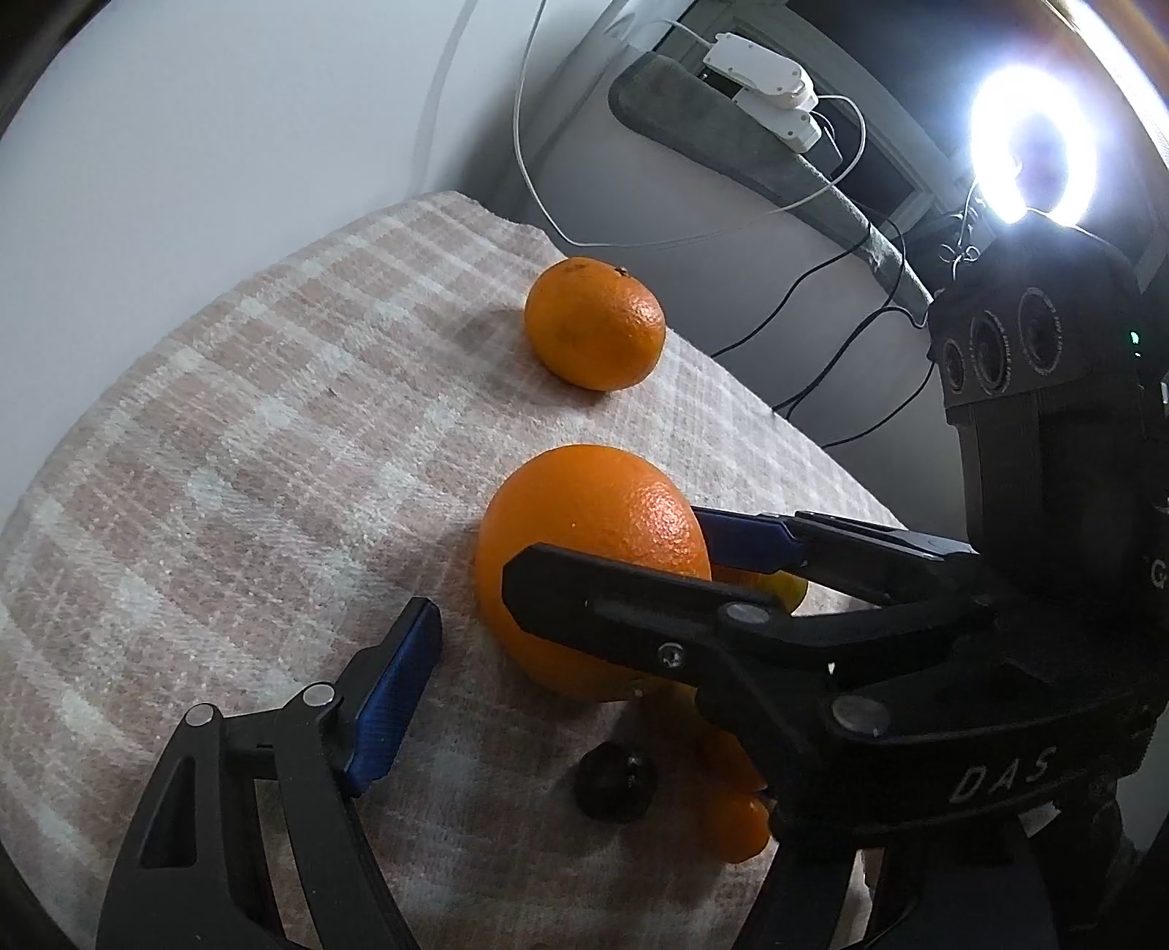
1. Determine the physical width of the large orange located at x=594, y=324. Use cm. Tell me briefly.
To fit around the large orange located at x=594, y=324, the fingers should spread 6.8 centimeters.
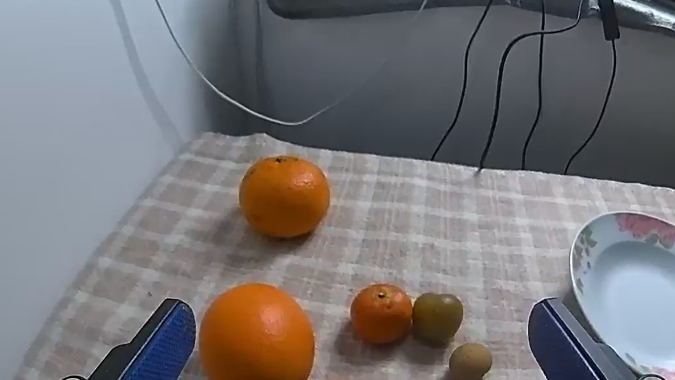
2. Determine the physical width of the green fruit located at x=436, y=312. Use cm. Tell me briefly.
To fit around the green fruit located at x=436, y=312, the fingers should spread 3.0 centimeters.
